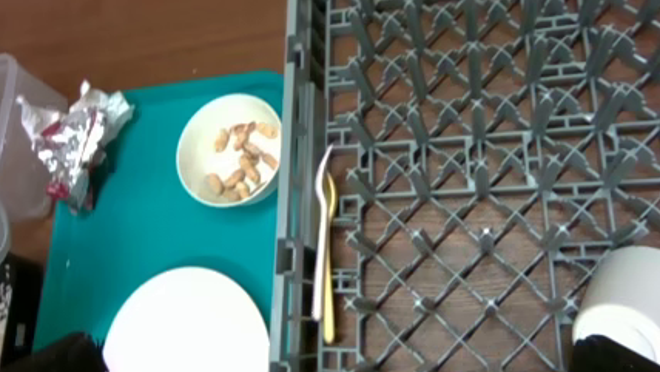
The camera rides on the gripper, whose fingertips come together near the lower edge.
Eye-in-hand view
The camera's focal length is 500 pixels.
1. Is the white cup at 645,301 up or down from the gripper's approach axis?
For pointing at the white cup at 645,301, the required vertical shift in the gripper's frame is down.
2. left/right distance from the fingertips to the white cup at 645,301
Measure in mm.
Something like 194 mm right.
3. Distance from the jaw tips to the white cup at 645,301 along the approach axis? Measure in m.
Close to 0.181 m.
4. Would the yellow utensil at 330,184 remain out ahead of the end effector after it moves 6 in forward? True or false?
True.
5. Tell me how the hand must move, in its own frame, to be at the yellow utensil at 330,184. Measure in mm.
It's 6 mm left, 131 mm down and 353 mm forward in the gripper's frame.
